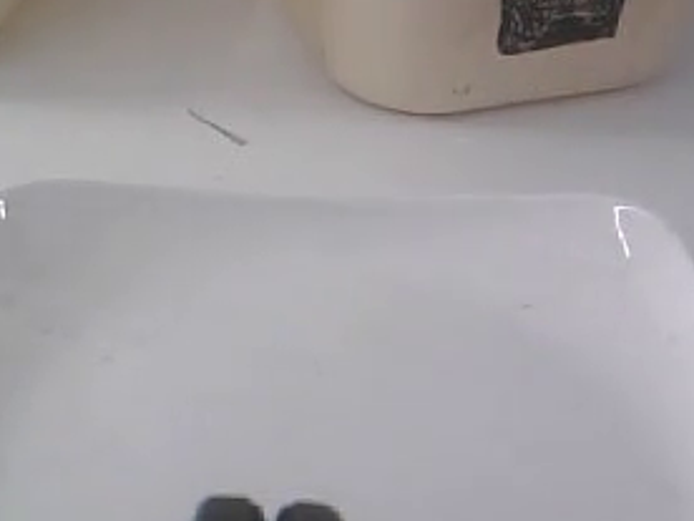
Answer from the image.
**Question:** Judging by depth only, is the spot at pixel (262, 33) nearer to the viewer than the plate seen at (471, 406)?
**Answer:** no

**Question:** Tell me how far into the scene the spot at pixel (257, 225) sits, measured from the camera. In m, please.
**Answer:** It's about 0.438m away.

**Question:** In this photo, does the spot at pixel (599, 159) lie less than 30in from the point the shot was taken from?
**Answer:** yes

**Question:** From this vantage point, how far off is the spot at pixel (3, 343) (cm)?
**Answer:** About 39.3cm.

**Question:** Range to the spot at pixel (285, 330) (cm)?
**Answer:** Around 40.3cm.

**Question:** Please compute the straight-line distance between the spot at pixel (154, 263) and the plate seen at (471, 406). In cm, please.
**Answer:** That's roughly 12.2cm.

